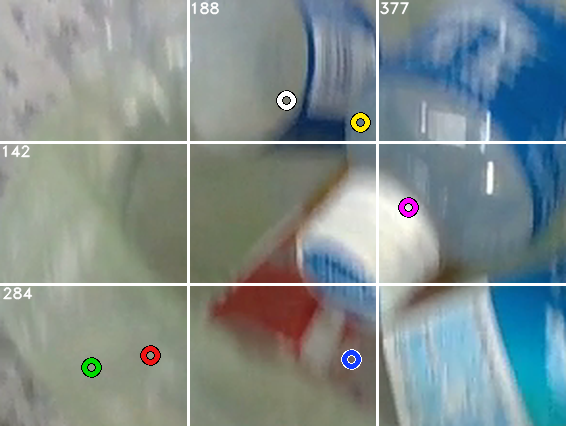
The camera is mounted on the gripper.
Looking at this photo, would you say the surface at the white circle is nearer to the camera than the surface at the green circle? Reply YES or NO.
NO
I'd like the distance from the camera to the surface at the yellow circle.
In this image, the depth of the surface at the yellow circle is roughly 8.0 in.
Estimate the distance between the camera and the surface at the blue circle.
The photo places the surface at the blue circle at a depth of 7.5 in.
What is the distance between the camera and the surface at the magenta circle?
The camera sees the surface at the magenta circle at a depth of 7.3 in.
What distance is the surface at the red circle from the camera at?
The distance between the lens and the surface at the red circle is 6.4 in.
